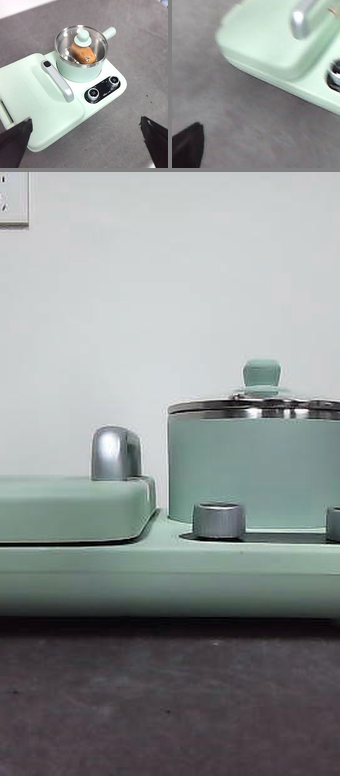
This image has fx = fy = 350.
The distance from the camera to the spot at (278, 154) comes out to nineteen inches.
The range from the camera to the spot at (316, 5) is nineteen inches.
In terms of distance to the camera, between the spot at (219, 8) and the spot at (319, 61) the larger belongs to the spot at (219, 8).
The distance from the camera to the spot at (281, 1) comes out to twenty-two inches.
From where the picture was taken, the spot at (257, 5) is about twenty-two inches away.
